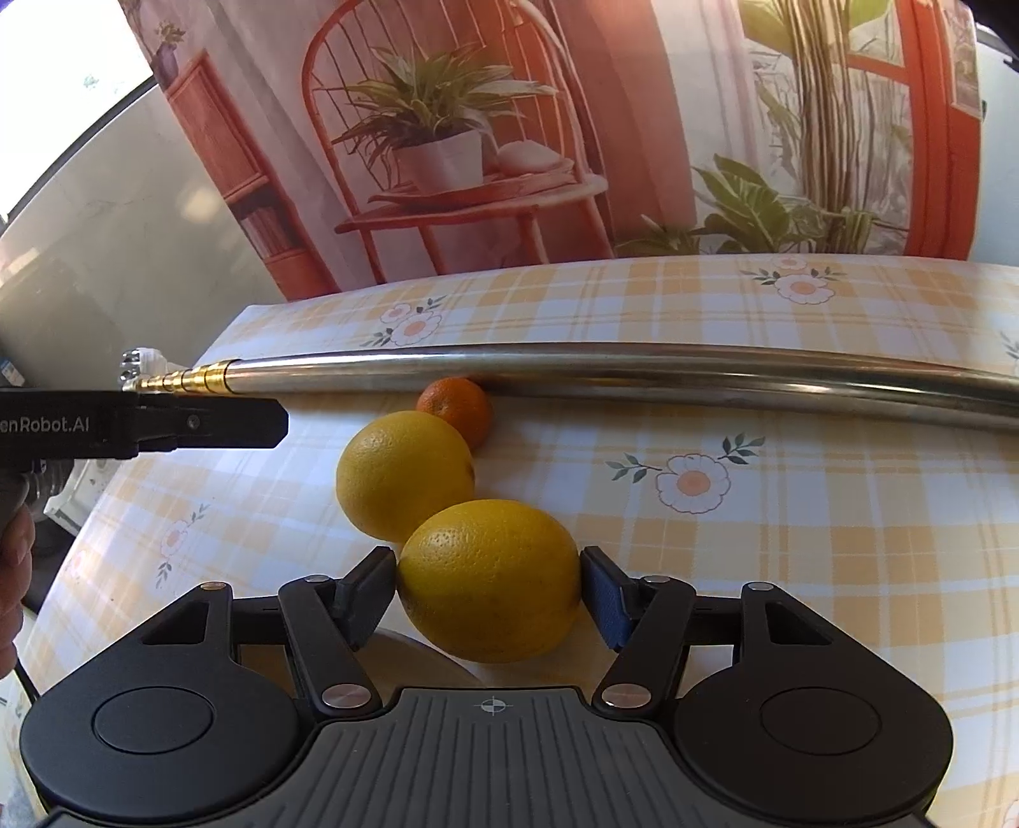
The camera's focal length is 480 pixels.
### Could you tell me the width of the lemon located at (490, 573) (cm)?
4.9 cm.

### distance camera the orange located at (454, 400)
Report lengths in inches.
8.8 in.

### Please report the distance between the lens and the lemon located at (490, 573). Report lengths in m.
0.116 m.

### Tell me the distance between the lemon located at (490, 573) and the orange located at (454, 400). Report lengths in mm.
120 mm.

